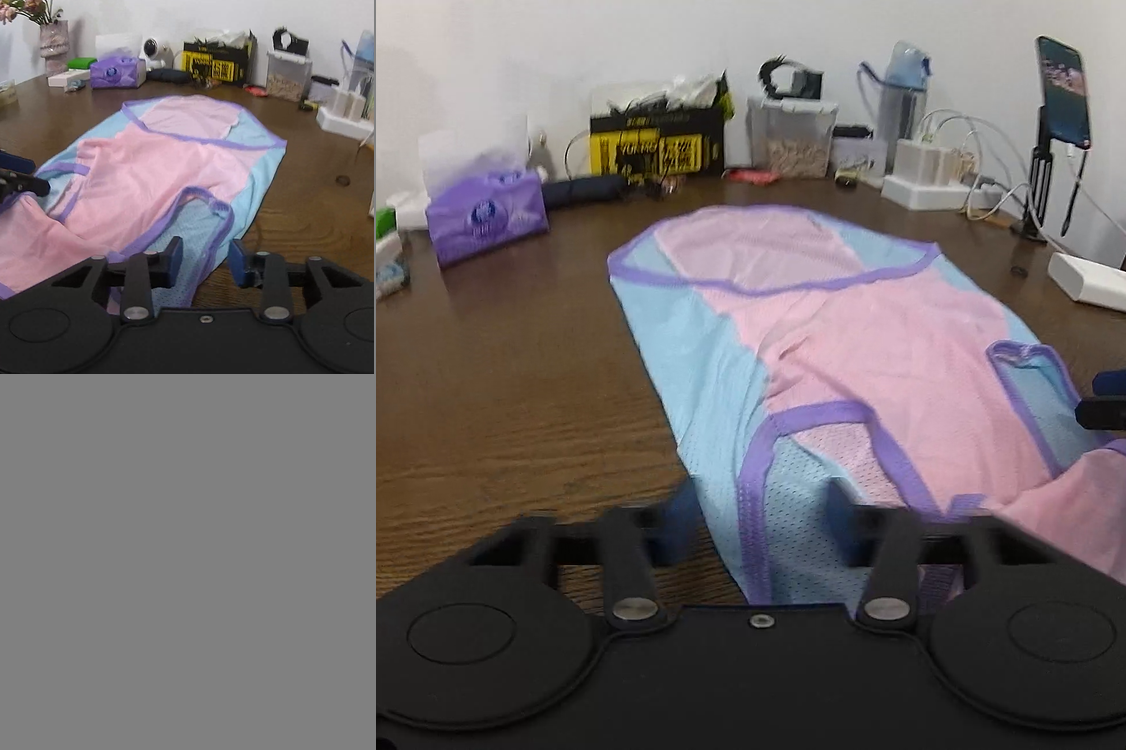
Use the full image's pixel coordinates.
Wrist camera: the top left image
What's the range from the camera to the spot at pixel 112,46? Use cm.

Estimated at 53.9 cm.

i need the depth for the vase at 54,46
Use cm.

Approximately 73.7 cm.

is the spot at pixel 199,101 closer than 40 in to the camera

Yes.

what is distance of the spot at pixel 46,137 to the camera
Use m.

The depth is 0.358 m.

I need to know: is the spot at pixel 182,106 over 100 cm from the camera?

No.

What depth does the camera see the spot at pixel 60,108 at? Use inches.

Around 18.6 in.

